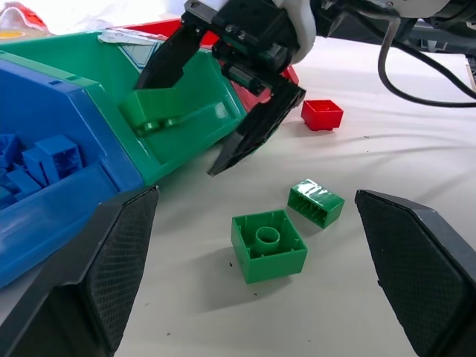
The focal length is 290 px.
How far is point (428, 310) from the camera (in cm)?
6.6
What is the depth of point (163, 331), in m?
0.136
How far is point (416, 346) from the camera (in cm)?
7.0
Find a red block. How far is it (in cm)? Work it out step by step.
Position in the image: (321, 113)
Endpoints: (301, 115), (342, 115)
Span in the image = 342 - 301 = 41 px
Actual span ≈ 4.2 cm
Depth = focal length × actual span / span in the image = 290 × 4.2 / 41 = 29.7 cm
